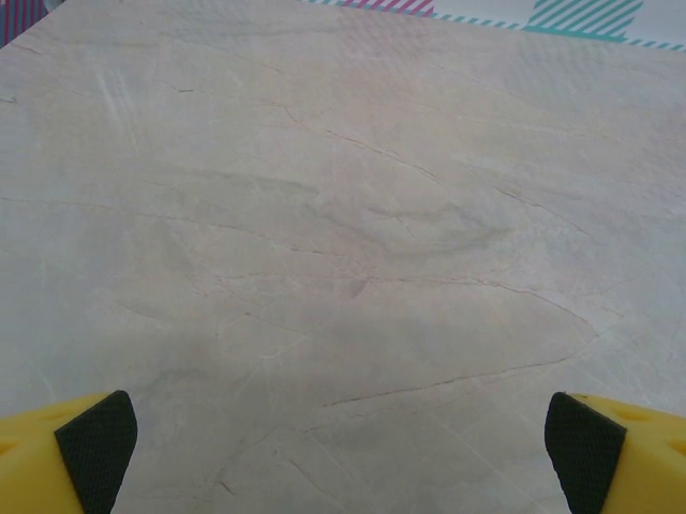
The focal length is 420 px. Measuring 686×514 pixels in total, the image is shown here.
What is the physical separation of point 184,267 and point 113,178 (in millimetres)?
72

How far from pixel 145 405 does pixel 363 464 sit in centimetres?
7.8

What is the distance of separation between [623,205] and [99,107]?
0.998ft

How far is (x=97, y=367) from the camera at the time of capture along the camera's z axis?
15.3cm

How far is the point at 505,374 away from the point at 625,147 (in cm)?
18.9

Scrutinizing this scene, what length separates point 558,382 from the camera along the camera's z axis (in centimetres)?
16.1

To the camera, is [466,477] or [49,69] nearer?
[466,477]

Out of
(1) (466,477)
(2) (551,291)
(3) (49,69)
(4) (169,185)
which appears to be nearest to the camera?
(1) (466,477)

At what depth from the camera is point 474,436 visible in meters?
0.147

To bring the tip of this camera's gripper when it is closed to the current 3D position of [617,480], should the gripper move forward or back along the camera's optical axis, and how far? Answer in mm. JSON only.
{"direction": "back", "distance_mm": 22}

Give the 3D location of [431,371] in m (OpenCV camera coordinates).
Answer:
(0.036, 0.043, 0.161)

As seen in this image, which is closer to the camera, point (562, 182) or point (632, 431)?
point (632, 431)

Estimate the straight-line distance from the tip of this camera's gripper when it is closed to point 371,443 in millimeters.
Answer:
58

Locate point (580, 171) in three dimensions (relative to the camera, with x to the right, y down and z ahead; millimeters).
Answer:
(141, -50, 241)

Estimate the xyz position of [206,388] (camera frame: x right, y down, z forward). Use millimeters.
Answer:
(-47, 47, 151)

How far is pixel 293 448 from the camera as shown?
0.141 m

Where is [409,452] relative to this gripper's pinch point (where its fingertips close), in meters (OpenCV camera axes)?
(0.024, 0.031, 0.049)

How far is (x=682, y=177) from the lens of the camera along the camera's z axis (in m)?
0.245

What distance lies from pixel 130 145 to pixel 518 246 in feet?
0.691

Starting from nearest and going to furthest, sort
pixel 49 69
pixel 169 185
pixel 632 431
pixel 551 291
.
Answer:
pixel 632 431 < pixel 551 291 < pixel 169 185 < pixel 49 69

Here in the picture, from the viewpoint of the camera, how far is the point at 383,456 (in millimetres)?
141

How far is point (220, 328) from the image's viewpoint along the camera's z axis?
0.166 meters

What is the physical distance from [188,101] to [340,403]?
206 millimetres

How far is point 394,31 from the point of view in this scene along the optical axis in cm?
33.4

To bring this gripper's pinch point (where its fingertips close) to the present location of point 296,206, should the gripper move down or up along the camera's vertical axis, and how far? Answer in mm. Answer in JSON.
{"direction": "up", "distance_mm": 61}

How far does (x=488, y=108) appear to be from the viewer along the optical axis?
0.275 m
